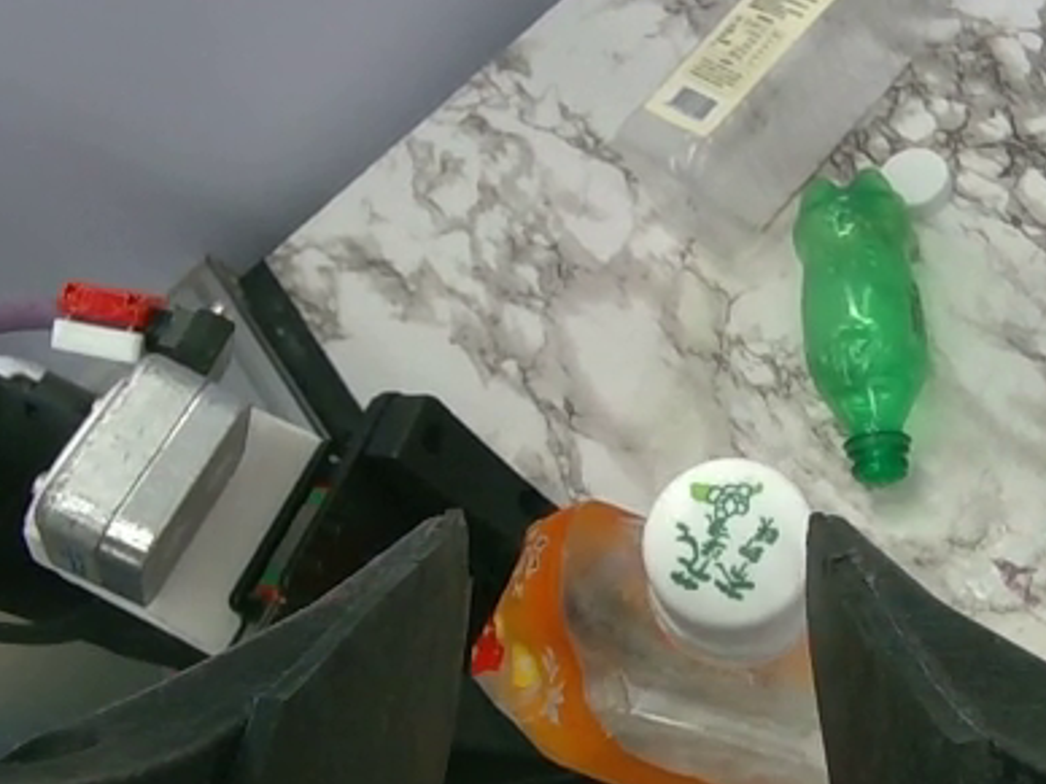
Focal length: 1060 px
1. Tell me the width of the slim green bottle near <866, 343> in the real world.
A) 0.058 m B) 0.123 m C) 0.027 m
A
2. Which sits further from the lens, the white cap near <729, 529> or the wide orange bottle near <645, 650>?
A) the wide orange bottle B) the white cap
A
3. How long is the slim green bottle near <866, 343> at its longest point?
A) 0.153 m B) 0.097 m
A
